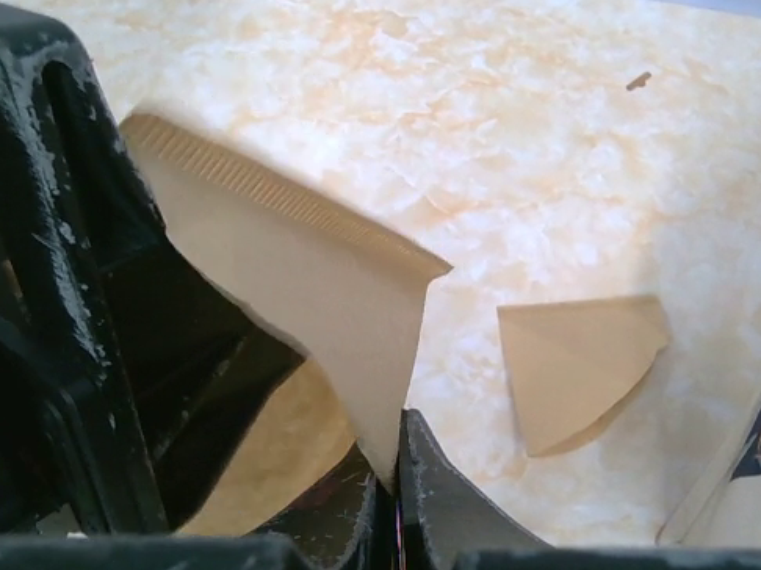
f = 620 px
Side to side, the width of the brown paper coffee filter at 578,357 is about 9 centimetres.
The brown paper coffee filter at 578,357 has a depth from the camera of 41 centimetres.
